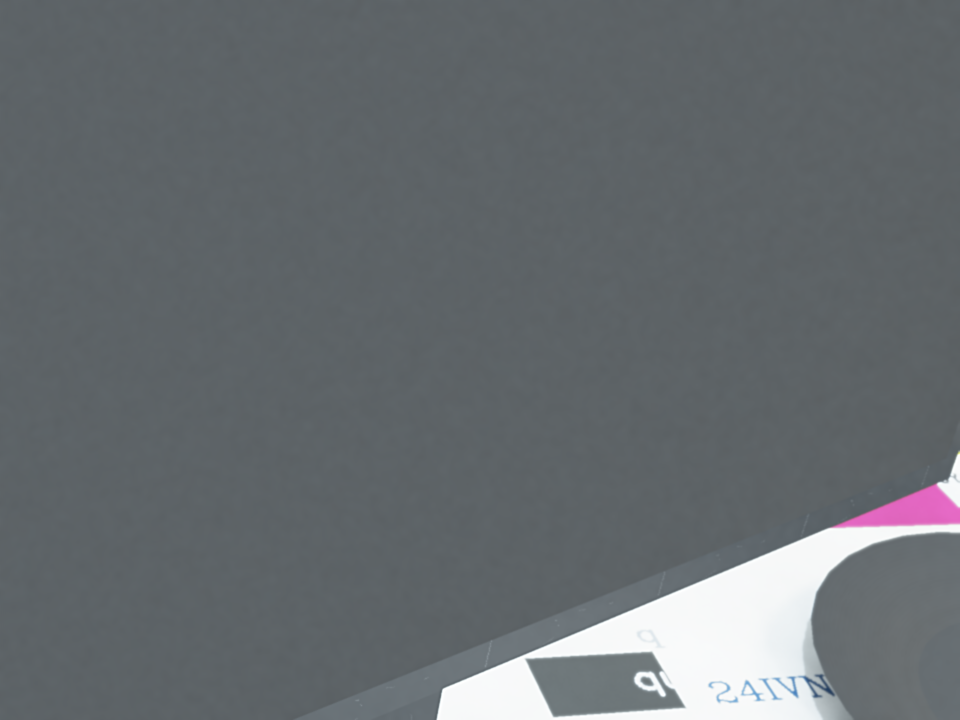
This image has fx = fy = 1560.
camera range to the surface at (x=385, y=559):
36.1 cm
the surface at (x=396, y=182) camera distance:
31.0 cm
depth reading for the surface at (x=943, y=636):
72.3 cm
the surface at (x=461, y=413) distance to camera:
35.6 cm
the surface at (x=913, y=340) or the surface at (x=119, y=118) farther away:
the surface at (x=913, y=340)
